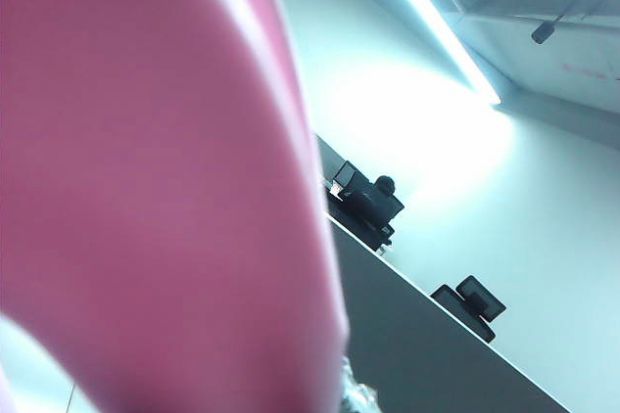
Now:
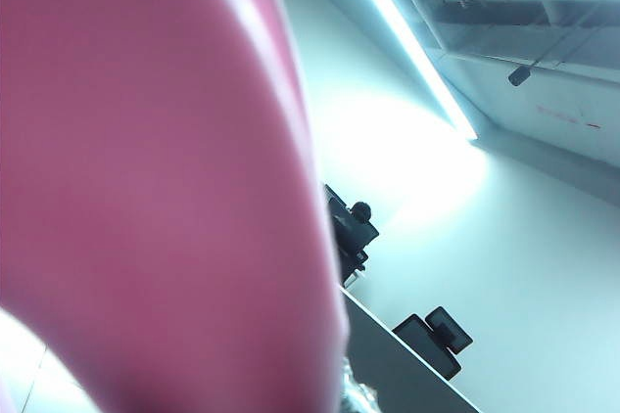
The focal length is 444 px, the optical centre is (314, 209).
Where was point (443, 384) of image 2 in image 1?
[482, 345]
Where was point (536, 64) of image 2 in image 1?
[560, 18]
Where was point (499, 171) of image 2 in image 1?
[525, 135]
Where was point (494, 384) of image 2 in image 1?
[529, 350]
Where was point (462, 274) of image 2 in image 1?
[492, 242]
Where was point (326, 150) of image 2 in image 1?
[345, 125]
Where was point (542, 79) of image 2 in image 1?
[567, 34]
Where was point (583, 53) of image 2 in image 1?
[609, 4]
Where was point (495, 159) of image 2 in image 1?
[520, 122]
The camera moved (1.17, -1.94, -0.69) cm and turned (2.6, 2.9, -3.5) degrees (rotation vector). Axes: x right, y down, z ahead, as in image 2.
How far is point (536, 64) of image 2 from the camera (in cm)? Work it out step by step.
Match in image 1: (560, 18)
Lens distortion: small
With the camera's turn undone = (560, 18) rotated by (-2.6, -2.9, 3.5) degrees = (538, 60)
Parallax in y = 60 − 64 = -4 px, too small to triangulate
Estimated depth ≈ 321.4 cm
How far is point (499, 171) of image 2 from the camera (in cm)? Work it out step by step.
Match in image 1: (525, 135)
Lens distortion: small
With the camera's turn undone = (525, 135) rotated by (-2.6, -2.9, 3.5) degrees = (500, 169)
Parallax in y = 169 − 171 = -2 px, too small to triangulate
Estimated depth ≈ 426.7 cm
